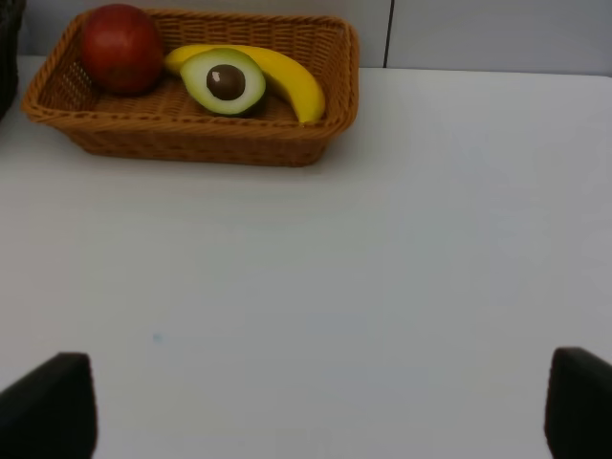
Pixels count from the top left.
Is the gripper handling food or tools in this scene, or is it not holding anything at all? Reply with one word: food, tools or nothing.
Nothing

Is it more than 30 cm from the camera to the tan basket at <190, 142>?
Yes

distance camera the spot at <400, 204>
About 52 cm

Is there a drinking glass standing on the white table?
No, there is no drinking glass on the table.

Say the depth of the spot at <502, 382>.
About 40 cm

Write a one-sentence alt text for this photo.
A wicker basket holding a red round fruit, a banana and a halved avocado sits at the back of a white table, with dark gripper tips at the edges of the view.

